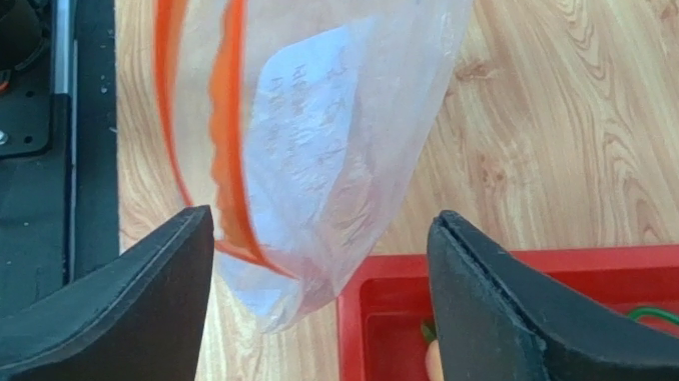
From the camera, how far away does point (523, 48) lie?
1.721 feet

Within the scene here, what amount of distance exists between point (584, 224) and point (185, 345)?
15.78 inches

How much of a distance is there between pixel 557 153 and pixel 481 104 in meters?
0.07

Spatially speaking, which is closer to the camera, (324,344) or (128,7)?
(324,344)

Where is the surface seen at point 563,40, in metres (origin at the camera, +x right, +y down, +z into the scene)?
(0.184, -0.124, 0.529)

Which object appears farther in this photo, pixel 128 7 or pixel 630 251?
pixel 128 7

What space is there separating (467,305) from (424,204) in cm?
36.4

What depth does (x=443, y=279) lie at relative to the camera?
0.13m

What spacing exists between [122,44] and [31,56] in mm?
71

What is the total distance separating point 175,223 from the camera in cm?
13.6

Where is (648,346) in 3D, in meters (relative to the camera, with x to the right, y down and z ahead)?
(0.035, 0.017, 0.074)

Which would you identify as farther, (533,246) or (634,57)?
(634,57)

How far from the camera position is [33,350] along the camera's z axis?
7.2cm

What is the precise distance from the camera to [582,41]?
0.53 meters

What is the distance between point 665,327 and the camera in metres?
0.42

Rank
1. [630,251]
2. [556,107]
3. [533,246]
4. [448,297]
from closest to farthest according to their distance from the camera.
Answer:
[448,297]
[630,251]
[533,246]
[556,107]

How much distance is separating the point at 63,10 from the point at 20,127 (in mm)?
118

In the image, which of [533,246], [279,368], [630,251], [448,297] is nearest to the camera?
[448,297]

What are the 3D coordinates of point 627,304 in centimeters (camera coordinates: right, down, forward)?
(19.1, 7.5, 43.9)

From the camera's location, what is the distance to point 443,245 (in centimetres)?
13.1

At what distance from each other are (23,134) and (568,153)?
1.346ft

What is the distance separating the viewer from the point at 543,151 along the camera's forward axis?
49.1 centimetres

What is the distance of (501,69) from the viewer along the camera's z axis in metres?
0.52
